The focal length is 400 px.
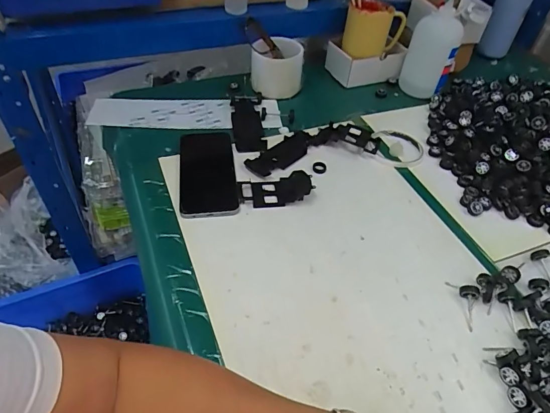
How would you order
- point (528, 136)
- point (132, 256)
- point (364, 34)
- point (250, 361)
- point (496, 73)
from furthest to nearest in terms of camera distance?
point (132, 256) > point (496, 73) > point (364, 34) > point (528, 136) > point (250, 361)

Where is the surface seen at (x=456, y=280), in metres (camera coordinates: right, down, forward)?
(0.205, 0.083, 0.446)

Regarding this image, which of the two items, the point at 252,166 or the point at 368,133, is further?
the point at 368,133

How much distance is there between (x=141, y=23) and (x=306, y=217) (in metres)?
0.404

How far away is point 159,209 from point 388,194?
11.90 inches

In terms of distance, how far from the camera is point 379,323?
40.7cm

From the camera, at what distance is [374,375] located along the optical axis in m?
0.371

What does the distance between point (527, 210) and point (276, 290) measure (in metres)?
0.355

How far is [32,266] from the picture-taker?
1032 millimetres

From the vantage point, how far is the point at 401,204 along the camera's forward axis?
52.8 centimetres

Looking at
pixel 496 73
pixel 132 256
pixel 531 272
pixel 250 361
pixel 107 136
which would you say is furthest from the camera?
pixel 132 256

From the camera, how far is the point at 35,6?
0.542m

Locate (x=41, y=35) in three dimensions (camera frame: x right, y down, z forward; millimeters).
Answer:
(-353, -257, 598)

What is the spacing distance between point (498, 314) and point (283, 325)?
0.232 meters

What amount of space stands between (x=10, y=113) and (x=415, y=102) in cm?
68.5

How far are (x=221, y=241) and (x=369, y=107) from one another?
389 millimetres

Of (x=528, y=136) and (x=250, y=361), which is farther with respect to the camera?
(x=528, y=136)

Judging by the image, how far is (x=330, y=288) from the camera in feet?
1.422

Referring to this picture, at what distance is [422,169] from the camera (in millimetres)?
583

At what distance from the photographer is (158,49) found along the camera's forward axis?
672 mm

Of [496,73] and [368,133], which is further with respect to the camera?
[496,73]

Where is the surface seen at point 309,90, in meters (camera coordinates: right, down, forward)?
(0.060, -0.203, 0.694)

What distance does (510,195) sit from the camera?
532 mm
